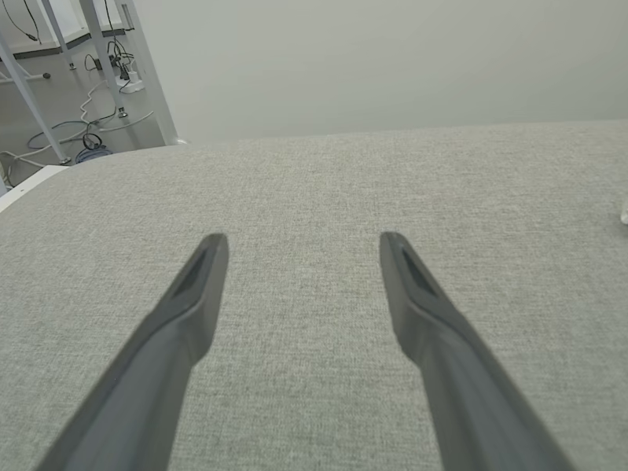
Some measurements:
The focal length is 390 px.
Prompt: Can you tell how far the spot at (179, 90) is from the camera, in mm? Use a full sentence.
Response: The z-distance from the camera to the spot at (179, 90) is 583 mm.

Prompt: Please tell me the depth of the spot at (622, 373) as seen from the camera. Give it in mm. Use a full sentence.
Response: The camera sees the spot at (622, 373) at a depth of 151 mm.

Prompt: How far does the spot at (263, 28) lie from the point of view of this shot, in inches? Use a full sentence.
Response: The spot at (263, 28) appears at a camera distance of 19.9 in.

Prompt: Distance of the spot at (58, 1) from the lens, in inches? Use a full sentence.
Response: The z-distance from the camera to the spot at (58, 1) is 93.0 in.

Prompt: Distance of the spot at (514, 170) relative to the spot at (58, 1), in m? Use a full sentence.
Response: A straight line from the spot at (58, 1) to the spot at (514, 170) would be 3.208 m long.

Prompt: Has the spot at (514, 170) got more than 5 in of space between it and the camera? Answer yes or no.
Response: yes

